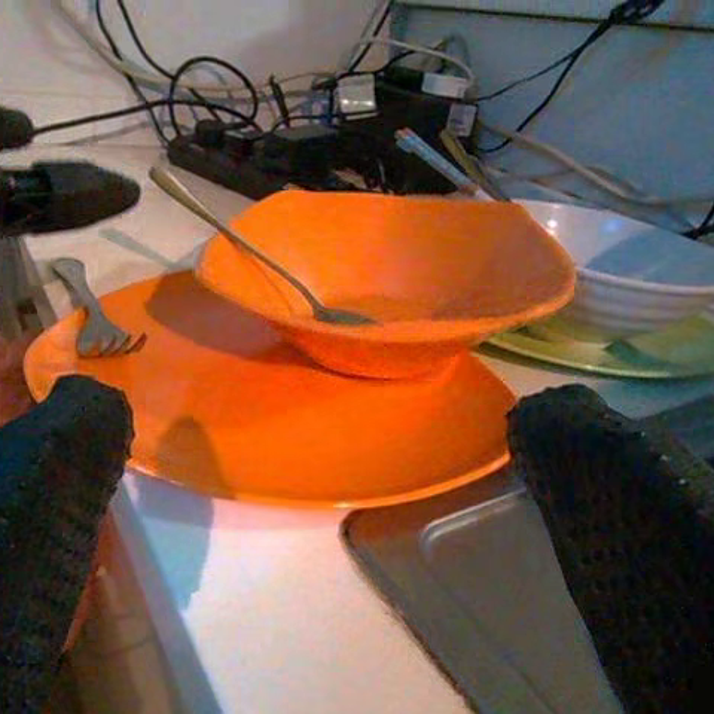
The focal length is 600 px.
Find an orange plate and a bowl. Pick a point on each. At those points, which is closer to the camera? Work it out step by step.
Orange plate: at (240, 420), depth ≈ 26.1 cm
Bowl: at (448, 274), depth ≈ 34.7 cm
Comparison: 26.1 < 34.7
Closer to the camera: orange plate
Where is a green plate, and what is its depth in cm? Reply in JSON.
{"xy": [693, 348], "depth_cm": 37.9}
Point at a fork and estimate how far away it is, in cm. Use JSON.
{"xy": [101, 338], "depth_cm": 28.8}
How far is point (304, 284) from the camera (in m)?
0.353
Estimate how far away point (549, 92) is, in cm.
62.7
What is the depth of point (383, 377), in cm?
29.3
